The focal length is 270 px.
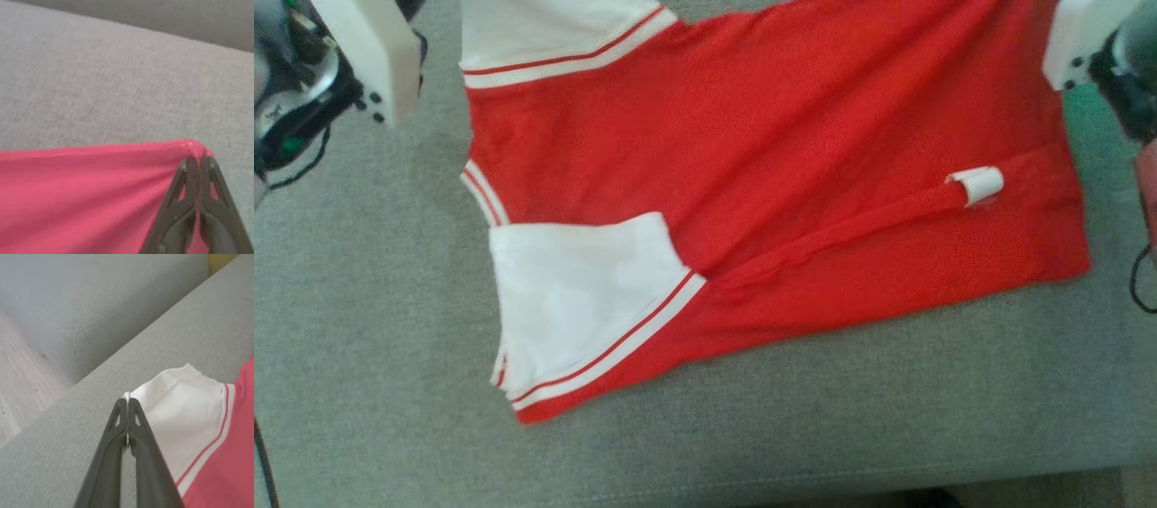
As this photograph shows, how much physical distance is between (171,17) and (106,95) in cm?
21.2

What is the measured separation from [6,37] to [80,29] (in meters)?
0.051

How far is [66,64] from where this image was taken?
200mm

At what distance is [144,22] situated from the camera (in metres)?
0.359

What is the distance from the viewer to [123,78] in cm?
19.1

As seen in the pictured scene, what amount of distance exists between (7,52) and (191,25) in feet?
0.727

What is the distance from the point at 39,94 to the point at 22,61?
34 millimetres

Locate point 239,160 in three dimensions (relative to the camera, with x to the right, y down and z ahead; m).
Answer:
(0.065, 0.019, 0.151)

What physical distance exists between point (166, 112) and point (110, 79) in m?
0.045

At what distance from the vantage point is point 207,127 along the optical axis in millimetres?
165

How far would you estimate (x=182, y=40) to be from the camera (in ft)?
0.747

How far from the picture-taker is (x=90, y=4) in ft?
1.217

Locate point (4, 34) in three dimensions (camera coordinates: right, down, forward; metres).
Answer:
(-0.084, -0.065, 0.222)

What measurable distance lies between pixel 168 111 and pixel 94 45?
0.081 m

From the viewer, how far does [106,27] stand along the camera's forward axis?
235mm

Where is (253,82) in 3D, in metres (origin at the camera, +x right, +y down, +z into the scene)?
(0.094, -0.034, 0.192)

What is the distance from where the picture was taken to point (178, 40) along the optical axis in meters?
0.227

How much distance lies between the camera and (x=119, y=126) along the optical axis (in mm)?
167
